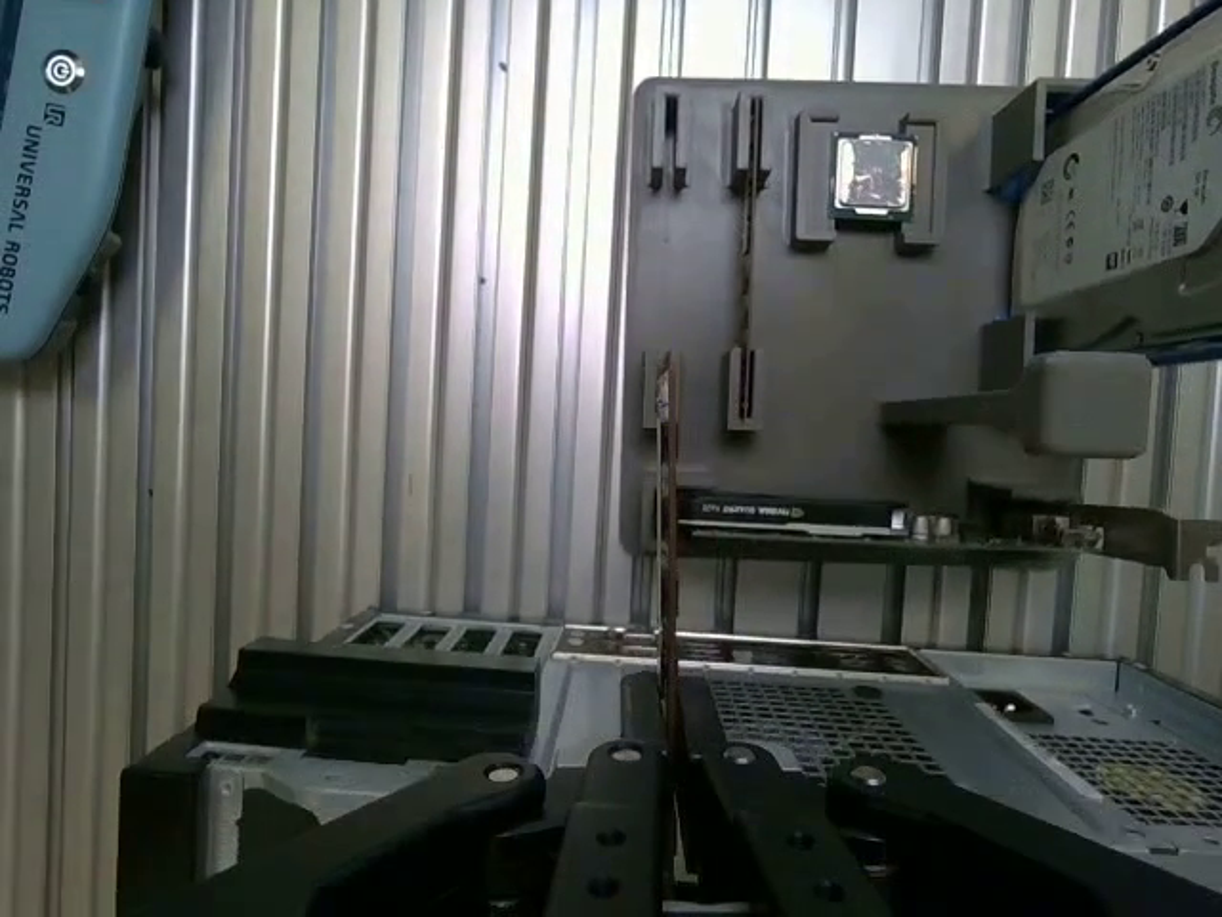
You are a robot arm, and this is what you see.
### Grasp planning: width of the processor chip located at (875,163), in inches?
My estimate is 1.3 inches.

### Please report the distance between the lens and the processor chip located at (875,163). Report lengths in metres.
0.323 metres, roughly.

